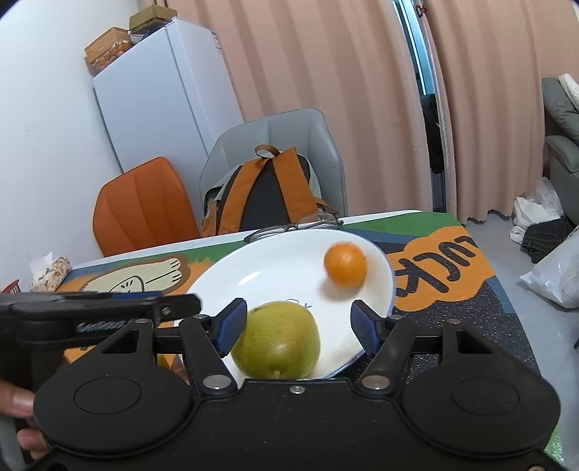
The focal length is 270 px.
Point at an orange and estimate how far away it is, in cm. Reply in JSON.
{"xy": [344, 260], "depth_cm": 23.9}
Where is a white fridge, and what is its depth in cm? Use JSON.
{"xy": [167, 100], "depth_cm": 90.5}
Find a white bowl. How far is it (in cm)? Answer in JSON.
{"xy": [280, 267], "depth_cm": 30.4}
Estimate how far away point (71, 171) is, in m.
0.814
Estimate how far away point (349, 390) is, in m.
0.055
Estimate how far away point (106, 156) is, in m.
1.009
